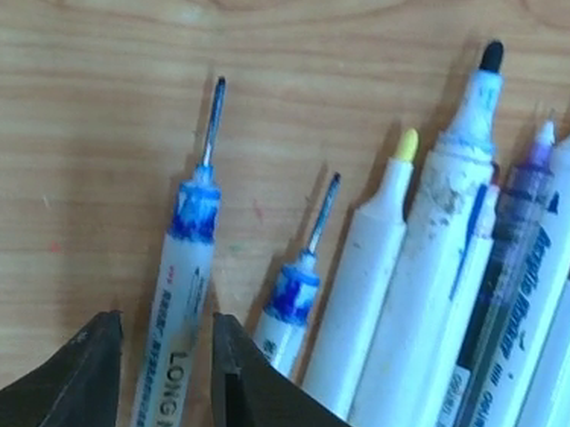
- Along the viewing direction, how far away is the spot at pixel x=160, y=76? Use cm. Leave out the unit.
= 14.0
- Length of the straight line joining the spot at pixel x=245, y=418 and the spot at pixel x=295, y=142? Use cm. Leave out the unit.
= 7.8
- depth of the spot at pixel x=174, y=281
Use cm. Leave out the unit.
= 14.2
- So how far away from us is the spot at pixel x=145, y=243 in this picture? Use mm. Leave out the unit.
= 146
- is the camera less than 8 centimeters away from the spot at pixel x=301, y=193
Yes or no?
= no
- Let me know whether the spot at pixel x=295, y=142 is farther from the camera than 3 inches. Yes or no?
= yes
